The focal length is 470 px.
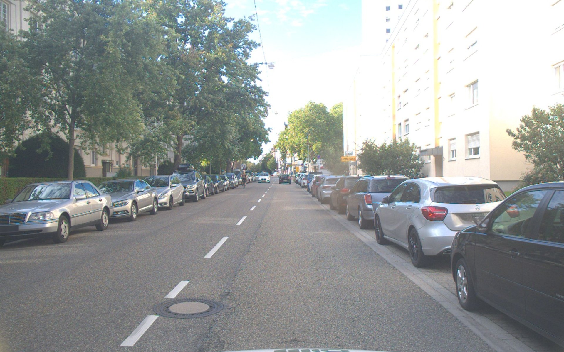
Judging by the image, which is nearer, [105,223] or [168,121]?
[105,223]

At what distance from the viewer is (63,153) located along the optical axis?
27.2m

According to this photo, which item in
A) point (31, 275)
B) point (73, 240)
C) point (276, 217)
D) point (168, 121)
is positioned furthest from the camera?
point (168, 121)

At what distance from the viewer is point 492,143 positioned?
2408 cm

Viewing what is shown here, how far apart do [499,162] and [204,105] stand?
88.6ft

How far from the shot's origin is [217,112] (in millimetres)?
45373

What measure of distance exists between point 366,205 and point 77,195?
7600 mm

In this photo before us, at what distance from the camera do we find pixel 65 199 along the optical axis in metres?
11.4

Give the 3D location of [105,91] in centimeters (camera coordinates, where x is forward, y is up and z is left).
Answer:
(2531, 419, 964)

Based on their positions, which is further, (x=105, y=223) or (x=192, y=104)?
(x=192, y=104)

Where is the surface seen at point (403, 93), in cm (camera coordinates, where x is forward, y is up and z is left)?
(4665, 752, -1153)

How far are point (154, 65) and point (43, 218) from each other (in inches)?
512

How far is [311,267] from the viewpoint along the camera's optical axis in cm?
798

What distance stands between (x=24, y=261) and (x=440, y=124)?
31275 mm

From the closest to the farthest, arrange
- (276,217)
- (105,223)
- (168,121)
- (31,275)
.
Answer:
(31,275) → (105,223) → (276,217) → (168,121)

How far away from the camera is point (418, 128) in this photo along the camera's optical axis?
135 ft

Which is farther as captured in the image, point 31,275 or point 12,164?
point 12,164

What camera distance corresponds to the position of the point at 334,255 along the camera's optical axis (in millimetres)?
9042

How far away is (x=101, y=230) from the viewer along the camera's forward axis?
13.3 metres

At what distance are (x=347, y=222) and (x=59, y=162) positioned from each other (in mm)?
18859

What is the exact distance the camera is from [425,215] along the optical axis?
307 inches

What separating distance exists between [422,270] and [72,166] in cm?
2010

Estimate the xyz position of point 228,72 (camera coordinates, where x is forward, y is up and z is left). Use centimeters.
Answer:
(4614, 934, 567)
